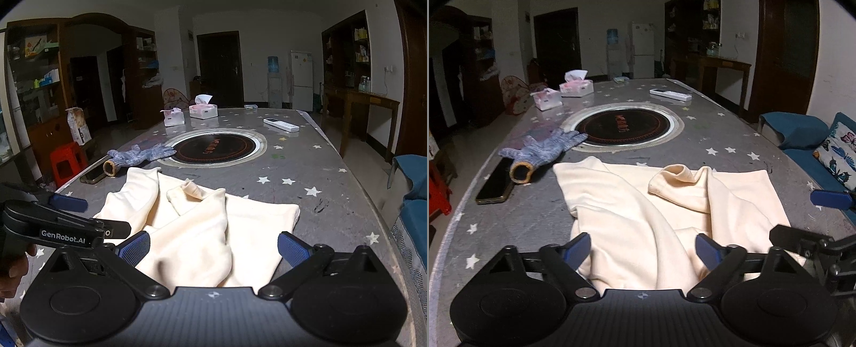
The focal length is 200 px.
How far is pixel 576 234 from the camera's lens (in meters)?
0.206

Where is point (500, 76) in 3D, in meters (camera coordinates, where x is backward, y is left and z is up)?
(-2.665, 2.834, 2.184)

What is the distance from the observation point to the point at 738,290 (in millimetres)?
57

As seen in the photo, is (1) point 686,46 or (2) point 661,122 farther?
(1) point 686,46

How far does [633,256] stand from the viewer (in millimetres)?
178

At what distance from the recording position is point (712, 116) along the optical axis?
514 mm

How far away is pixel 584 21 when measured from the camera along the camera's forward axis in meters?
3.157

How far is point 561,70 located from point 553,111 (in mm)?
4319

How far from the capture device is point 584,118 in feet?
1.698

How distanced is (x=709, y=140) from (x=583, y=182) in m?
0.274

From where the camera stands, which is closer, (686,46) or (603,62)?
(686,46)

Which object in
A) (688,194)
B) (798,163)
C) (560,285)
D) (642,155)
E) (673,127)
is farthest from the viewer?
(798,163)

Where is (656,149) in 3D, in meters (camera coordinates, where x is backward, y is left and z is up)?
(-0.370, -0.023, 0.071)

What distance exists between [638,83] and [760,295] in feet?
3.094

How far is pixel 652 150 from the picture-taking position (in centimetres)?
36.8

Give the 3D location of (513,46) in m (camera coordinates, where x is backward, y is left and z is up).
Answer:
(-2.444, 2.507, 2.714)

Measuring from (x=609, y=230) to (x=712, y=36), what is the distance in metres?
3.500

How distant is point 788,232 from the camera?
112 mm

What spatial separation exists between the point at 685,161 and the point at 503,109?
4077 mm

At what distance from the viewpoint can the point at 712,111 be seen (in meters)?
0.552

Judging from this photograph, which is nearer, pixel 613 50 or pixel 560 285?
pixel 560 285

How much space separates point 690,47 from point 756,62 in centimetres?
187.2

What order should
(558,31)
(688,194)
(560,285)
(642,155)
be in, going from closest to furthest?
1. (560,285)
2. (688,194)
3. (642,155)
4. (558,31)
